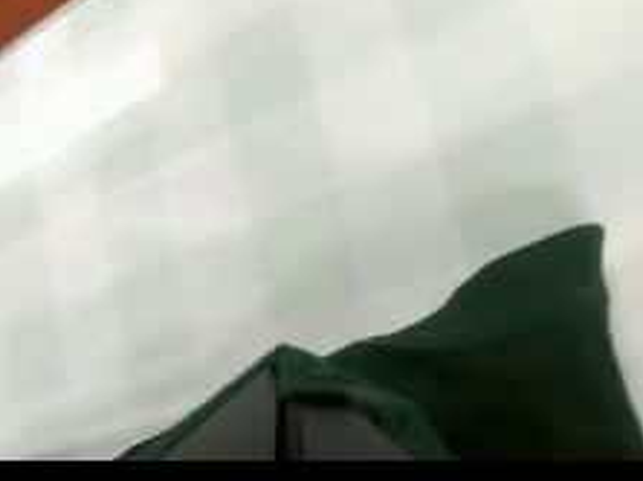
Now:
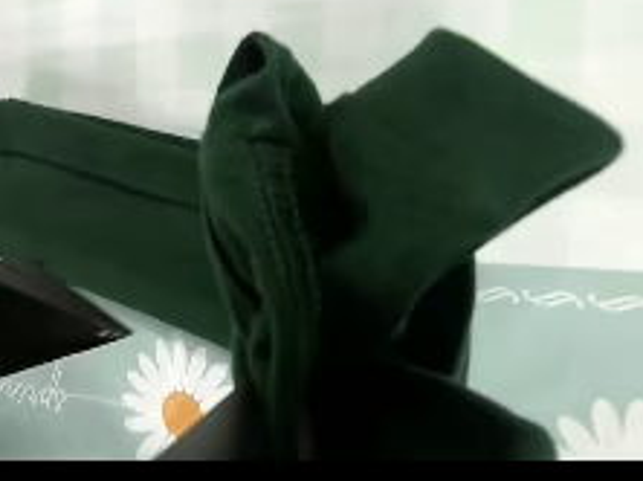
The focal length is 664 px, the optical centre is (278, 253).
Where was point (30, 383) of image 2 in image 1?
out of view
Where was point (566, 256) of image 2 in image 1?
out of view
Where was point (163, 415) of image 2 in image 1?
out of view
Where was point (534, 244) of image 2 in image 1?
out of view
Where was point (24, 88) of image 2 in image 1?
out of view
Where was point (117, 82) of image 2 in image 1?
out of view
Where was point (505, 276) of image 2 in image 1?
out of view
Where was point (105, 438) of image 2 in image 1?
out of view
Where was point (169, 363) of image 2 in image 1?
out of view
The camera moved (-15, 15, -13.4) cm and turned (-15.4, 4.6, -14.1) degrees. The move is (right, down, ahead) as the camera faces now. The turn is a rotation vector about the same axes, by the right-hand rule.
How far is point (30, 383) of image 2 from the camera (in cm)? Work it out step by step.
Same point in image 1: out of view, so can't triangulate
Estimated depth ≈ 59.8 cm
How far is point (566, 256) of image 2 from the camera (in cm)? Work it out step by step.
Same point in image 1: out of view, so can't triangulate
Estimated depth ≈ 38.5 cm
